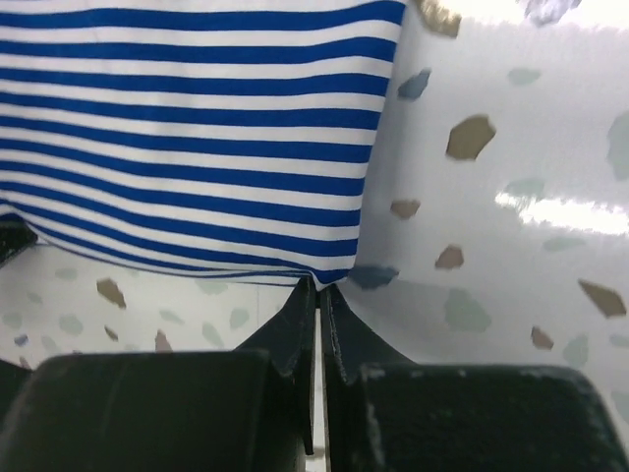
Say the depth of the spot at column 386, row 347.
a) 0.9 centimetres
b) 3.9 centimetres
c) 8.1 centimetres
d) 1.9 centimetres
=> c
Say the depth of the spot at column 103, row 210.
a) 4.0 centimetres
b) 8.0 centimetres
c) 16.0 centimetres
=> c
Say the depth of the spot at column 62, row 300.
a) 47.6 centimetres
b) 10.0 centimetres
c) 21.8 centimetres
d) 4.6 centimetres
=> c
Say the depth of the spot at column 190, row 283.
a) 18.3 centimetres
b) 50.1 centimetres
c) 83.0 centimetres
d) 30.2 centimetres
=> a
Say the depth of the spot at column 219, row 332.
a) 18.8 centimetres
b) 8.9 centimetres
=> a
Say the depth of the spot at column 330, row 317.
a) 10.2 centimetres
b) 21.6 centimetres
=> a
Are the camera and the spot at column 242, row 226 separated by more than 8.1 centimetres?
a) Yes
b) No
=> a
